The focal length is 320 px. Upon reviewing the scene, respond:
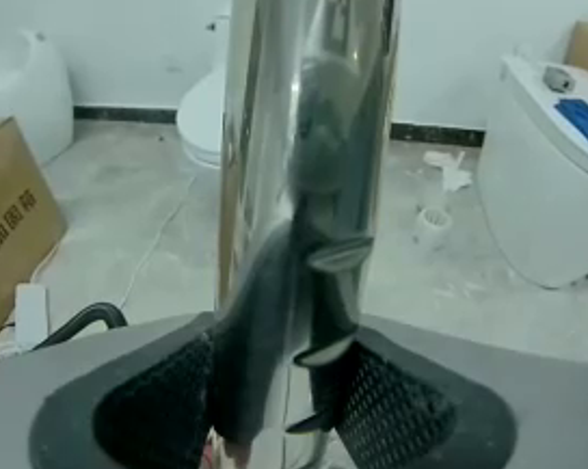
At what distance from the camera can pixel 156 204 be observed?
3.853 feet

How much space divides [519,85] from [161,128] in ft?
5.166

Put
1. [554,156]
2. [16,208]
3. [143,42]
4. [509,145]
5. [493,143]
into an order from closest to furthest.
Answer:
[554,156]
[16,208]
[509,145]
[493,143]
[143,42]

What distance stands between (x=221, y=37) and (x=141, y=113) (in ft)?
2.789

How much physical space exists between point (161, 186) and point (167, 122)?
1.756ft

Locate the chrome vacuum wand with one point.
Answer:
(308,106)

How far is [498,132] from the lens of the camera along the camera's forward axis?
0.992m

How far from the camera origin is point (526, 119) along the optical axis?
78.5 cm

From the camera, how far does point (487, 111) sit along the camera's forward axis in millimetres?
1328

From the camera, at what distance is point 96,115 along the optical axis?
1595 millimetres

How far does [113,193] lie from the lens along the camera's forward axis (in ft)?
3.967

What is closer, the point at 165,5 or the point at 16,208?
the point at 16,208

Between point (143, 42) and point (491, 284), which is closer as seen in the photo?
point (491, 284)

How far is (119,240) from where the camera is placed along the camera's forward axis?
1047mm

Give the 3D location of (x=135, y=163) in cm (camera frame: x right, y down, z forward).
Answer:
(-72.0, -30.2, 134.4)

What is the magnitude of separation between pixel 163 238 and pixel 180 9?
3.219ft

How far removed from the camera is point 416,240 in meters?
1.077

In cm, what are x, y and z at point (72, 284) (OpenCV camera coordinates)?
(-68.6, 18.6, 91.4)
